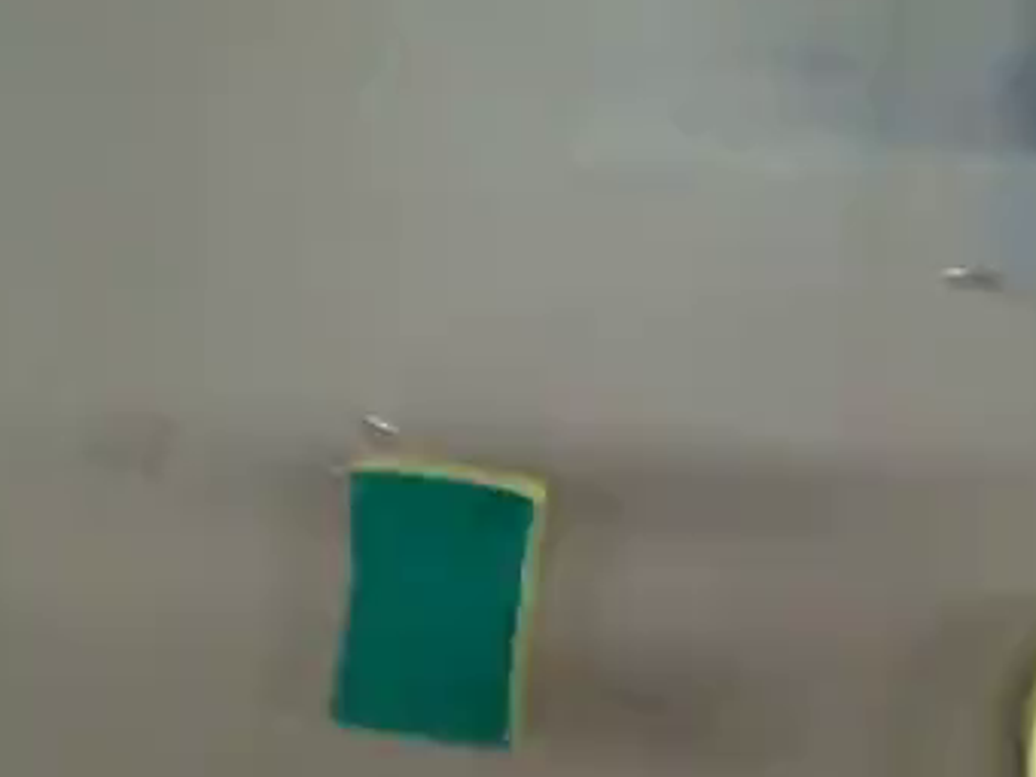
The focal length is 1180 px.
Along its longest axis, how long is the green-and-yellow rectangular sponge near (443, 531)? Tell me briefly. Estimated 10.2 centimeters.
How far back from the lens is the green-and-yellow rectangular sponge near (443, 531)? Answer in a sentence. I'd estimate 42.5 centimeters.
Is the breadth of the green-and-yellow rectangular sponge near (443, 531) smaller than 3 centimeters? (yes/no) no
